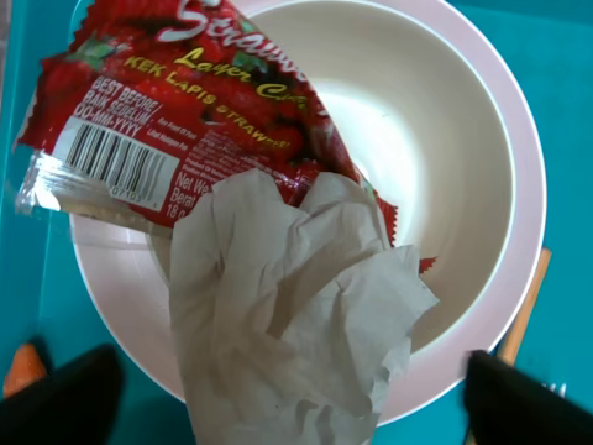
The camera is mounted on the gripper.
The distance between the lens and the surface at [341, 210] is 115mm.
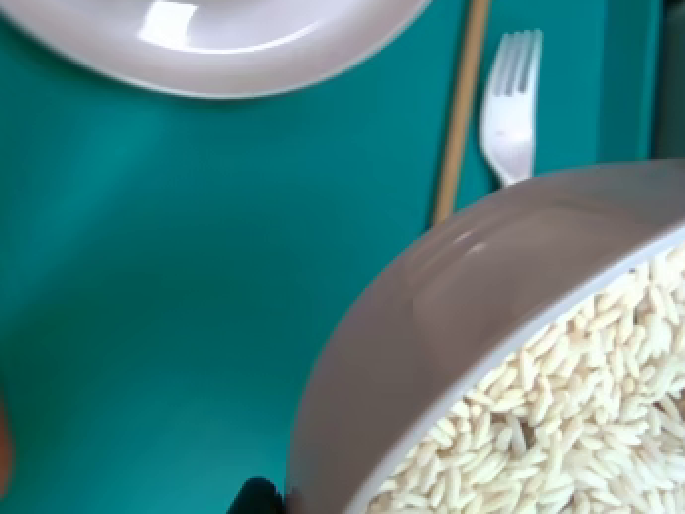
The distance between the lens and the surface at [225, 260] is 230mm.
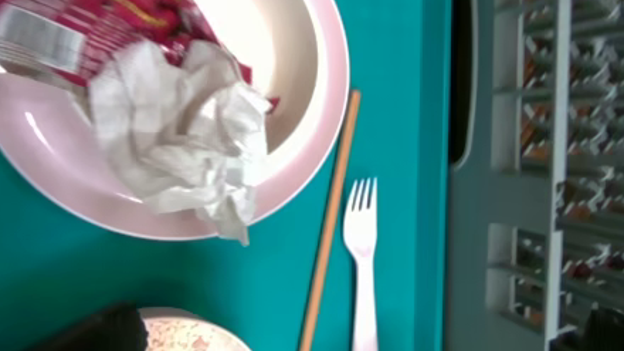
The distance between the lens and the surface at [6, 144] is 225mm.
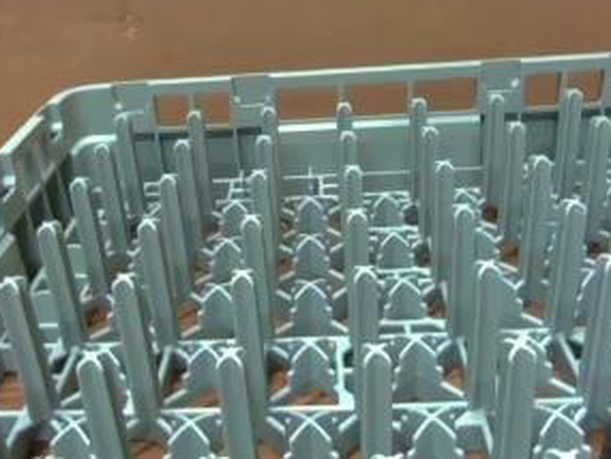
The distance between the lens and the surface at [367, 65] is 587mm.
